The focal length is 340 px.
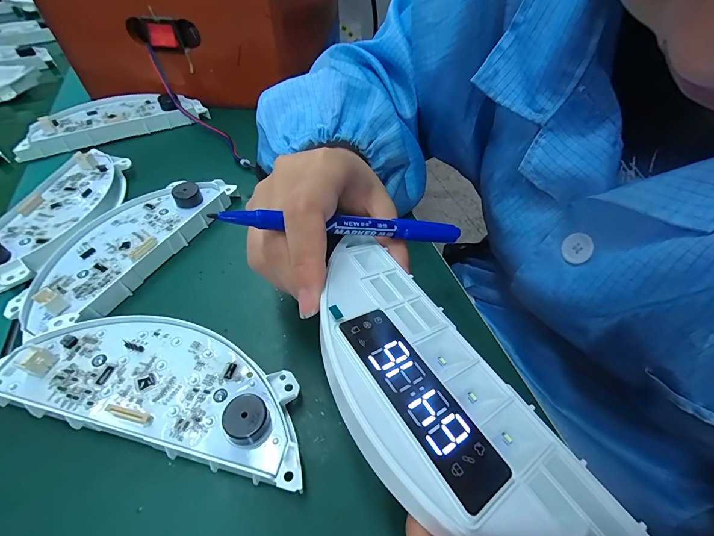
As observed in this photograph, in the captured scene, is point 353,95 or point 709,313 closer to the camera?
point 709,313

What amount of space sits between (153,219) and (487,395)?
269 mm

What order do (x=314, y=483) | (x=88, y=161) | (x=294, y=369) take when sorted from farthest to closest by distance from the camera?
(x=88, y=161) → (x=294, y=369) → (x=314, y=483)

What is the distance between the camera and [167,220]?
0.27 meters

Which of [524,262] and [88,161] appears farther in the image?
[88,161]

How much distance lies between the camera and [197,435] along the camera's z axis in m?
0.17

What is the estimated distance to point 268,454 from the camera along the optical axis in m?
0.17

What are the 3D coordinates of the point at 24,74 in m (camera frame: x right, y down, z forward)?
(-0.443, -0.257, 0.449)

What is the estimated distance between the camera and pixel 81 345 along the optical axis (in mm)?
192

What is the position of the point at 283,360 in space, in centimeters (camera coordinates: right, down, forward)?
(-4.6, 5.8, 21.2)

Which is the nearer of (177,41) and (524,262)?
(524,262)

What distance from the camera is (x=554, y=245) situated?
23.3 cm

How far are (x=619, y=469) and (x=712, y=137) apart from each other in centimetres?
27.1

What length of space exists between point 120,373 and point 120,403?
17 millimetres

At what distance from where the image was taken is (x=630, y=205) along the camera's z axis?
0.18m

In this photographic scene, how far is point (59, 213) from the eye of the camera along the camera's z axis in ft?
0.89

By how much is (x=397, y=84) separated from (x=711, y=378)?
1.046ft

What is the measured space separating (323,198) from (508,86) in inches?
6.45

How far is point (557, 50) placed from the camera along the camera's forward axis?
190mm

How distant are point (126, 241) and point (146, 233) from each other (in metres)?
0.01

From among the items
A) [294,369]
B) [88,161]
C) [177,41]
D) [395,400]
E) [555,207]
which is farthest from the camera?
[177,41]

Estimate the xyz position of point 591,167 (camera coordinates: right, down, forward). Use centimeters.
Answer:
(14.3, -6.1, 20.6)

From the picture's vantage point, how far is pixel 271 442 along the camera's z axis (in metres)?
0.17
